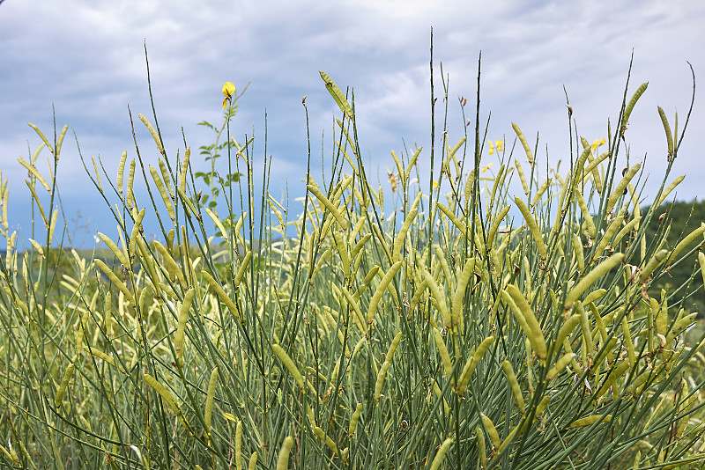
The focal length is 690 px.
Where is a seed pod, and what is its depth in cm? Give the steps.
Position in the image: (530, 322)
Opposite edges: (513, 284), (545, 360)
Size in pixels = √((545 − 513)² + (360 − 284)²) = 82 px
Actual size ≈ 7.0 cm
Depth = focal length × actual size / size in pixels = 690 × 7.0 / 82 = 58.9 cm
